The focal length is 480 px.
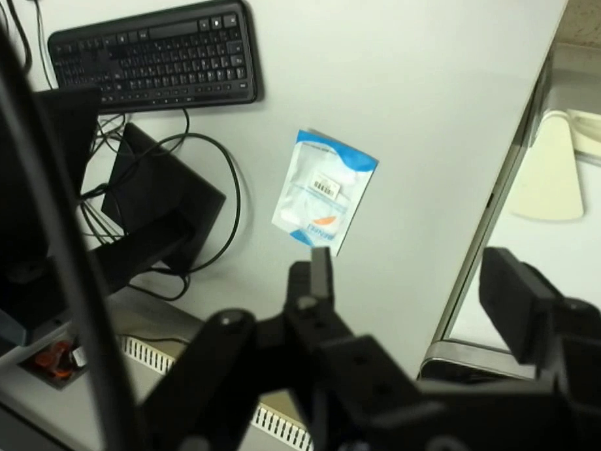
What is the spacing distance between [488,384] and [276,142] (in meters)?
0.50

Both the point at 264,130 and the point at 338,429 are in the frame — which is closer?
the point at 338,429

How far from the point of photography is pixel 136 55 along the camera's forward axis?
0.89 meters

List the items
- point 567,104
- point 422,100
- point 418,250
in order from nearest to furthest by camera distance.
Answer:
point 567,104 → point 422,100 → point 418,250

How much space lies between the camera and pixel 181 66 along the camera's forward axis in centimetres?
84.7

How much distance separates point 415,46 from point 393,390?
65.7 cm

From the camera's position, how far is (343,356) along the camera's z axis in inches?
3.83

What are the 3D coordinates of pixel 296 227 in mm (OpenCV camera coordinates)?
(-6, 4, 879)

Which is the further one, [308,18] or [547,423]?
[308,18]

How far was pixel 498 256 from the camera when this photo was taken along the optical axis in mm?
155

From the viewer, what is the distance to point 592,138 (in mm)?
488

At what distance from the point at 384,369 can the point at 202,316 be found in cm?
105.5

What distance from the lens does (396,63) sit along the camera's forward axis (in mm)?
683

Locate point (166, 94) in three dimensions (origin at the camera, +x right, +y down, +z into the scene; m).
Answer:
(-0.242, -0.239, 0.886)

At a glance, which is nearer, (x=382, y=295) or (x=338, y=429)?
(x=338, y=429)

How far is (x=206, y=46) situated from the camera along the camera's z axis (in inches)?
31.78

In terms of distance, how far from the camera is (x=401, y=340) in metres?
0.86

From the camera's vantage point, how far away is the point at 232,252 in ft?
3.22

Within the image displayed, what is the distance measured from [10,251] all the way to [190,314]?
0.44m

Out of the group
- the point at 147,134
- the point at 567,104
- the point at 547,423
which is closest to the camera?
the point at 547,423

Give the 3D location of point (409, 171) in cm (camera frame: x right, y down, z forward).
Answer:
(16.9, -8.4, 73.5)

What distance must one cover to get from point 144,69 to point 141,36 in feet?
0.19
